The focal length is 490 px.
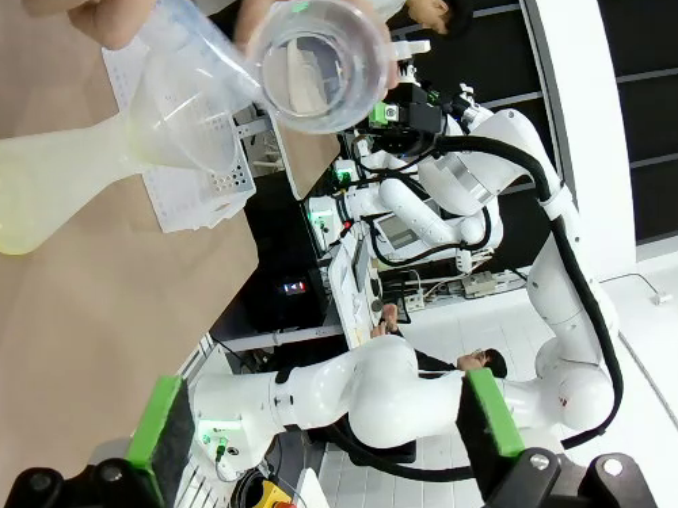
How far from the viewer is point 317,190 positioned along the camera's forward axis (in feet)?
7.204

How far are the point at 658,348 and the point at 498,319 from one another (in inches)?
57.24

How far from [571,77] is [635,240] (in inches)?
68.83

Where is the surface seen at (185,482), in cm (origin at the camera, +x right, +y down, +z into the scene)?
(-26.0, 39.1, 74.6)

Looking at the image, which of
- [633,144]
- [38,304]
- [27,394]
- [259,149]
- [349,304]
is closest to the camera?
[27,394]

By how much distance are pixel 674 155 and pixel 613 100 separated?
2.941 ft

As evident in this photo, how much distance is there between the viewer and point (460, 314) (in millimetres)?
4426

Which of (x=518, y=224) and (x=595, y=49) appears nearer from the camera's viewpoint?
(x=595, y=49)

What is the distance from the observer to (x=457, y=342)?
4039 mm

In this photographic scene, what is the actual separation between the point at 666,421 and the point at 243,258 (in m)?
3.051

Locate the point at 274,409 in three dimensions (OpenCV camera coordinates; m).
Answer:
(-0.108, 0.263, 0.796)

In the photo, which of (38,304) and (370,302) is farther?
(370,302)

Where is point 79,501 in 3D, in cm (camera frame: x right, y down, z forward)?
(-6.0, 5.8, 9.3)

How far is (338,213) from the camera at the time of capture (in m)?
1.953

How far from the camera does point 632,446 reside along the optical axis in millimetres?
2507

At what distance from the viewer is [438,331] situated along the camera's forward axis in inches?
168.51

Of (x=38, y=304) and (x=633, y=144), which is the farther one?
(x=633, y=144)

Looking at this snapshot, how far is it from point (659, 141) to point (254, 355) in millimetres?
4152

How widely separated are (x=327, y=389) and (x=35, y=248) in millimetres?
539

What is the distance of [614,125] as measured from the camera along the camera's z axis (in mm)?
3957

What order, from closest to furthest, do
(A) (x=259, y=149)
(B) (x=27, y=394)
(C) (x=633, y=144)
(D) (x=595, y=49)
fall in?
(B) (x=27, y=394) → (A) (x=259, y=149) → (D) (x=595, y=49) → (C) (x=633, y=144)

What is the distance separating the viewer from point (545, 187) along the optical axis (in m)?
0.610

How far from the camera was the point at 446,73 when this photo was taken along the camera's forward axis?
14.170 feet
